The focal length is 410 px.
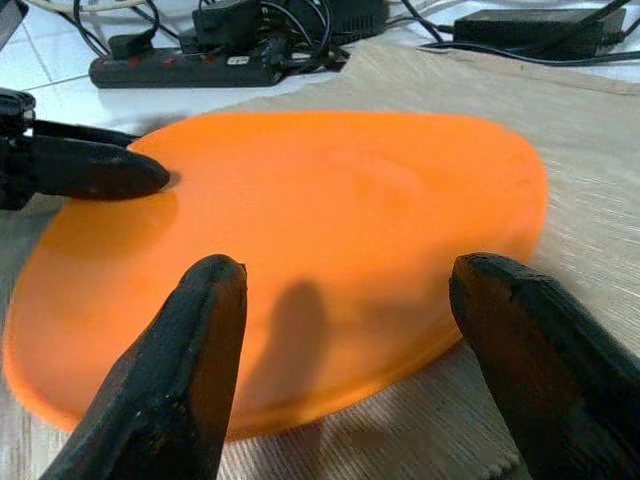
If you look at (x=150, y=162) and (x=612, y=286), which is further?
(x=150, y=162)

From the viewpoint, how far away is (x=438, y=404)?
108 mm

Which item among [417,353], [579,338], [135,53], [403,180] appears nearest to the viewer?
[579,338]

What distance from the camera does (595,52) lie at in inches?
12.95

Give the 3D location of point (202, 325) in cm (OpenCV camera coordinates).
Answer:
(-2.0, 1.5, 6.8)

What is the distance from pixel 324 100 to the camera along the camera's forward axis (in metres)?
0.34

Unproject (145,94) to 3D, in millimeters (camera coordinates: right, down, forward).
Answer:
(-201, -162, 457)

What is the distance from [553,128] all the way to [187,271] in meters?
0.24

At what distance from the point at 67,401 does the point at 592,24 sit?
419mm

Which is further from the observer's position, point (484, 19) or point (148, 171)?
point (484, 19)

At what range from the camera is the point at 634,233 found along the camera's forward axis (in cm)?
15.1

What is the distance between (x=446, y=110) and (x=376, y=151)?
0.09 meters

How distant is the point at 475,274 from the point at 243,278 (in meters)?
0.05

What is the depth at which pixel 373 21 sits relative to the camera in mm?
515

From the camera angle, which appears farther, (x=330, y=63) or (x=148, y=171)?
(x=330, y=63)

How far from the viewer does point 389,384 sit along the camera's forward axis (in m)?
0.12

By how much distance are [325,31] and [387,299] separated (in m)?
0.35

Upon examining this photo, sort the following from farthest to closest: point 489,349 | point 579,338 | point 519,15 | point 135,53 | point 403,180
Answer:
point 135,53 → point 519,15 → point 403,180 → point 489,349 → point 579,338

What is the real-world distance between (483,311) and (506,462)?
0.04 m

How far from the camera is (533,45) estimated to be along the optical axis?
1.156 feet

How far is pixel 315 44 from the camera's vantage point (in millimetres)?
439

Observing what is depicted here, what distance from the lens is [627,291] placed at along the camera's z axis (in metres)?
0.13

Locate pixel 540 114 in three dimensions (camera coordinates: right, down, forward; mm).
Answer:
(142, -78, 257)
